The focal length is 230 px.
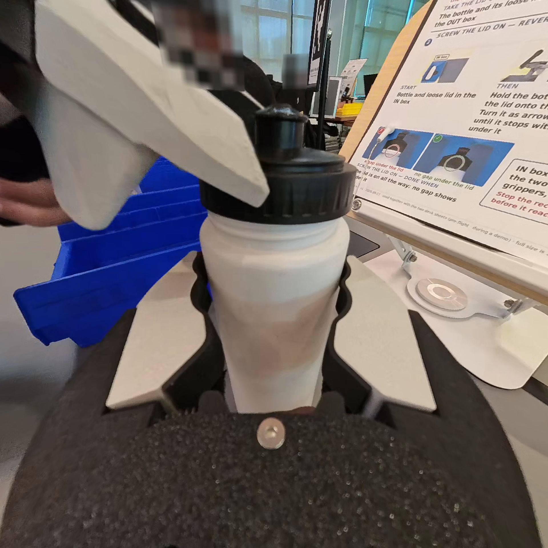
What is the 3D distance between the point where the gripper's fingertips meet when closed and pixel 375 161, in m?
0.21

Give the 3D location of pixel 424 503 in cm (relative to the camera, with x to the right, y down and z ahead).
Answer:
(2.6, 4.0, 4.0)

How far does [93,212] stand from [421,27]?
36.5 centimetres

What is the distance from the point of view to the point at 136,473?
0.04m

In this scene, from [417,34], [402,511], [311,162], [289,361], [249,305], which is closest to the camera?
[402,511]

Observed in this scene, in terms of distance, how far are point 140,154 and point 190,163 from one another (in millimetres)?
15

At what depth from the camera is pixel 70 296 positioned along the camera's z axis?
221 millimetres

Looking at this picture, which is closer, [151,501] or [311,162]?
[151,501]

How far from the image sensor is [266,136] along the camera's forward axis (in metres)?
0.08

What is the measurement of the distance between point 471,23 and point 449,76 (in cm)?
4.5

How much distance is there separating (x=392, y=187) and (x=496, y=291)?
0.796ft

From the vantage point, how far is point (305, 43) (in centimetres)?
468.8

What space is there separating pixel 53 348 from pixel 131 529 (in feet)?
1.09

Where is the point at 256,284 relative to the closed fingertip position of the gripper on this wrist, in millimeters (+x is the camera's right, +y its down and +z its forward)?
(-7, 15, -52)

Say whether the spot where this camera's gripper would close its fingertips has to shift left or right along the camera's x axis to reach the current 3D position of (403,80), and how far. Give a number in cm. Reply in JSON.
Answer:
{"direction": "right", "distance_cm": 14.2}

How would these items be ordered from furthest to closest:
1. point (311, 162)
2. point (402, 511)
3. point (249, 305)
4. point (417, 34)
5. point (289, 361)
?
point (417, 34), point (289, 361), point (249, 305), point (311, 162), point (402, 511)

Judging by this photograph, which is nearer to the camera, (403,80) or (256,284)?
(256,284)

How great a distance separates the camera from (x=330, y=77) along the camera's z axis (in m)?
2.02

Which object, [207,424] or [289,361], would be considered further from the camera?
[289,361]

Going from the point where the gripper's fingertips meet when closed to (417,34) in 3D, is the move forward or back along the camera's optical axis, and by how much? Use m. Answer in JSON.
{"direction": "forward", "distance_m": 0.103}

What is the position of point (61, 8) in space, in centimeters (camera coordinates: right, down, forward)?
(-4.1, -5.2, 4.5)

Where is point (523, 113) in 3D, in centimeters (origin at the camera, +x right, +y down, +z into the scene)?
(19.8, -12.8, 18.3)

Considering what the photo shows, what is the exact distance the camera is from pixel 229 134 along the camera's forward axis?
2.43 inches

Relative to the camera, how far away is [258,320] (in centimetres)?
10.4

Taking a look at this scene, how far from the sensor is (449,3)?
0.23m

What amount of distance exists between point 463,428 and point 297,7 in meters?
6.72

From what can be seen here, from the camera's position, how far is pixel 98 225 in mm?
79
